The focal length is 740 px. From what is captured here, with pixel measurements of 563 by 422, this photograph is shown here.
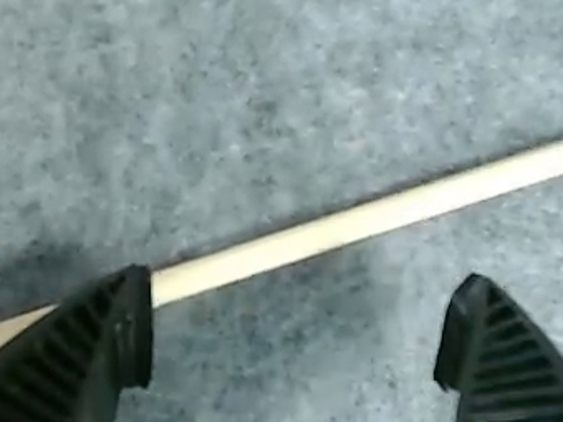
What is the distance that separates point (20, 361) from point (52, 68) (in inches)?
2.29

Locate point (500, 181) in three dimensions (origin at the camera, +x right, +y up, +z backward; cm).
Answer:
(4.1, 0.6, -14.4)

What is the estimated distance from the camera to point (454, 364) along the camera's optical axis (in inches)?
4.50

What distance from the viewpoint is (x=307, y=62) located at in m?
0.14

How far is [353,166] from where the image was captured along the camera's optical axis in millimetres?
140

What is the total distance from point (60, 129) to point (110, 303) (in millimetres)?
38

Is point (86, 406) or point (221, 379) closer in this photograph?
point (86, 406)

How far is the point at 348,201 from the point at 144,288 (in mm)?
44

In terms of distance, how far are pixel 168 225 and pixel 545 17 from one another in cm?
8.4

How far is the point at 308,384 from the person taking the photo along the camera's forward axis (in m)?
0.14

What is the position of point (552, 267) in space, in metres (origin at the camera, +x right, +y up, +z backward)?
(0.050, -0.010, -0.146)

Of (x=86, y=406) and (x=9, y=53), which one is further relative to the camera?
(x=9, y=53)

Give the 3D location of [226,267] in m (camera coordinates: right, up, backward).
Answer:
(-0.010, -0.010, -0.133)

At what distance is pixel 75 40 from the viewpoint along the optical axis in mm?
131

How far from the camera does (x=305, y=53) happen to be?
140 millimetres

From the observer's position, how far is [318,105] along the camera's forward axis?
13.9cm

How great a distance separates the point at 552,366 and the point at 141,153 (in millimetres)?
73

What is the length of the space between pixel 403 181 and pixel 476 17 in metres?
0.04

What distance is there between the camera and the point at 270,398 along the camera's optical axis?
13.4 cm

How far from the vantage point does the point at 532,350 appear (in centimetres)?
10.4

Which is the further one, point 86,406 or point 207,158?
point 207,158
